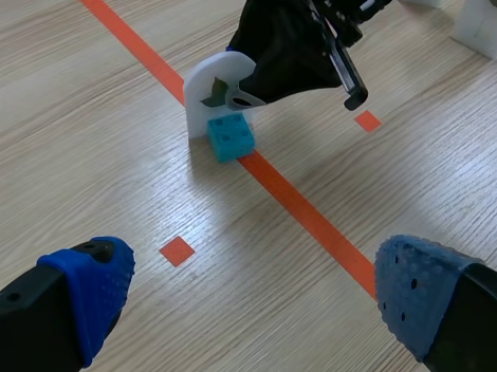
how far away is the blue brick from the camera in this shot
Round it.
34 centimetres
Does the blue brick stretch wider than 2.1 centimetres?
yes
